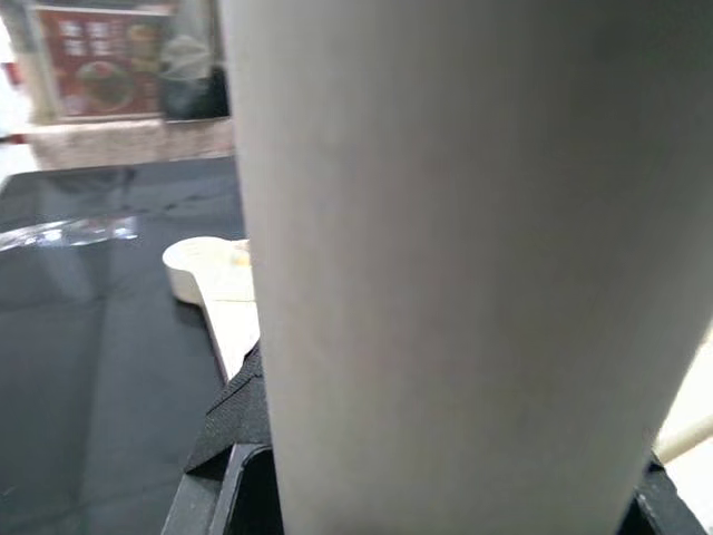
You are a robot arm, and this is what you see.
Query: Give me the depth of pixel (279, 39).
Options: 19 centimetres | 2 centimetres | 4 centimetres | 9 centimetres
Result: 4 centimetres
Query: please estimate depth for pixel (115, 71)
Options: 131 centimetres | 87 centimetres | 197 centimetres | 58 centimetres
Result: 87 centimetres
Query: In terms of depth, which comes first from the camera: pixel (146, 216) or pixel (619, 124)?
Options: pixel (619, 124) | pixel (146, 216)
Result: pixel (619, 124)
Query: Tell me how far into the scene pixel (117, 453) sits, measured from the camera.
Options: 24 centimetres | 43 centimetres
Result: 24 centimetres
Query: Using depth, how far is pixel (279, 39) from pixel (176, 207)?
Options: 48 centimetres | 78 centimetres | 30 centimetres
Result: 48 centimetres
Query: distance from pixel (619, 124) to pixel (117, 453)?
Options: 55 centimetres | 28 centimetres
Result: 28 centimetres
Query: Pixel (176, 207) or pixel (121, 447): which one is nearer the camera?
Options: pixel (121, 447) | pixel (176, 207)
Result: pixel (121, 447)
